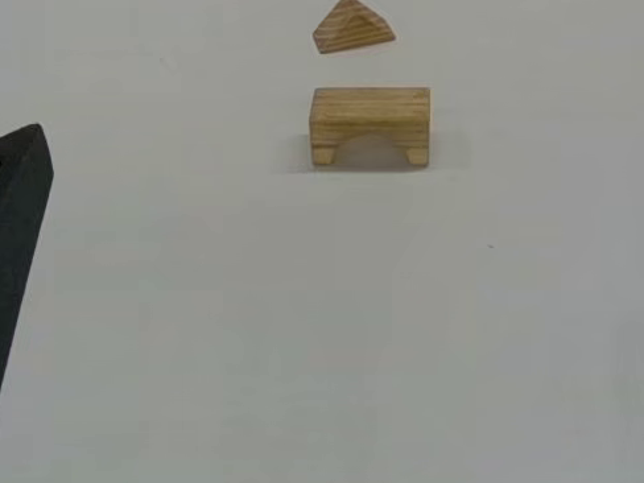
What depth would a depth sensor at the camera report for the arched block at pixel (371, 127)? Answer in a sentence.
It's 421 millimetres away.
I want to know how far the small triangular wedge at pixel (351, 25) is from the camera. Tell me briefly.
515 millimetres from the camera.
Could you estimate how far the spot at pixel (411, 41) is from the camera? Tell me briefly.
About 517 millimetres.
